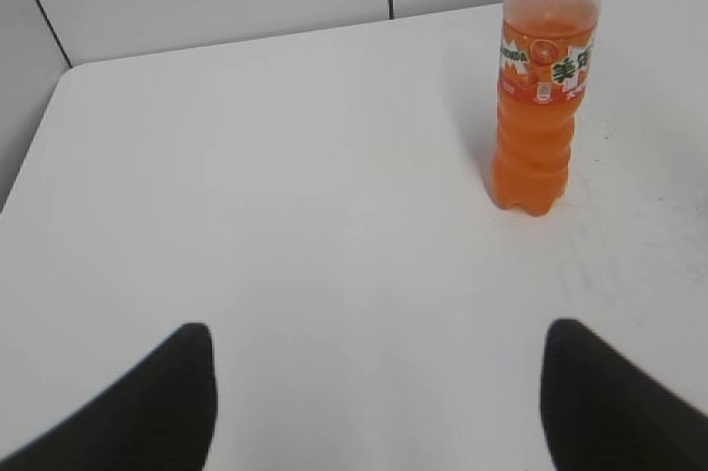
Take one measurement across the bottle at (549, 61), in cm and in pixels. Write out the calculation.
True size ≈ 5.9 cm
Opposite edges: (500, 58), (589, 65)
Size in pixels = √((589 - 500)² + (65 - 58)²) = 89 px
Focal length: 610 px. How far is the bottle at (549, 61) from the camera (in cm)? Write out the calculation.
Depth = focal length · true size / size in pixels = 610 · 5.9 / 89 = 40.4 cm
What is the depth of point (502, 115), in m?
0.463
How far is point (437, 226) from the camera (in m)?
0.510
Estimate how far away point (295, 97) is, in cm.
65.7
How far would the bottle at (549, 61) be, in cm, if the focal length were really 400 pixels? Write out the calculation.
Depth = focal length · true size / size in pixels = 400 · 5.9 / 89 = 26.5 cm
